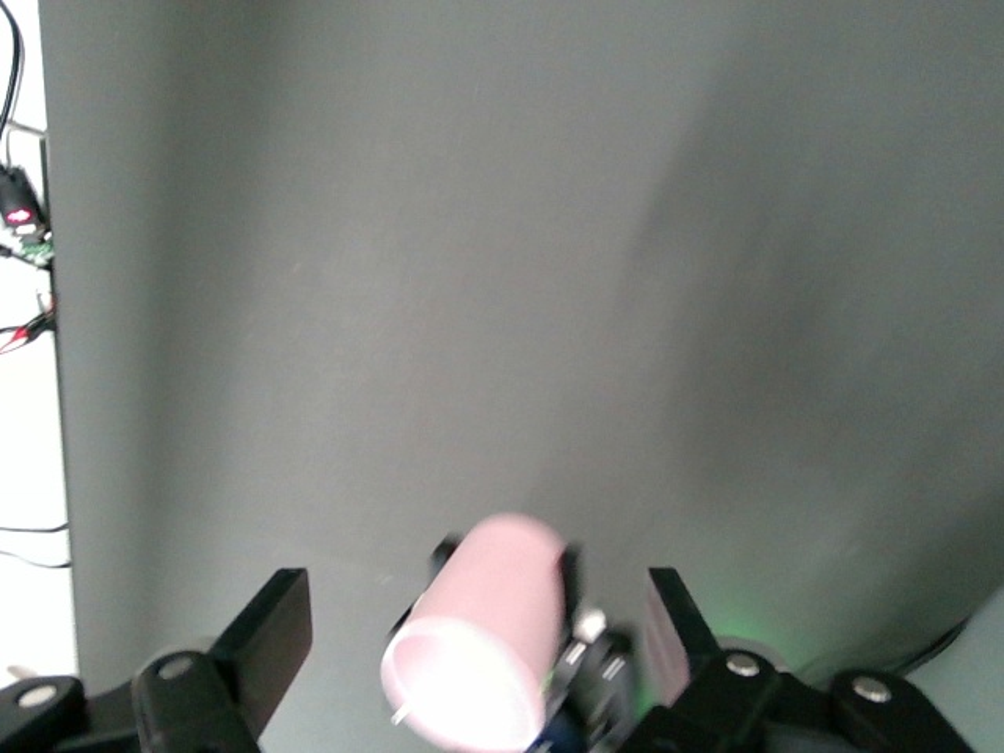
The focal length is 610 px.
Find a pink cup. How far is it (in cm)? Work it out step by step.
Location: (465, 667)
Edge pixels: (408, 618), (557, 645)
Size in pixels = sqrt((557 - 408)**2 + (645 - 618)**2) = 151 px
Physical size ~ 6.6 cm
Distance from the camera = focal length * physical size / size in pixels = 610 * 6.6 / 151 = 26.7 cm
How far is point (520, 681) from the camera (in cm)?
23.8
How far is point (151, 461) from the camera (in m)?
0.730
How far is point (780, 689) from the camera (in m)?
0.100
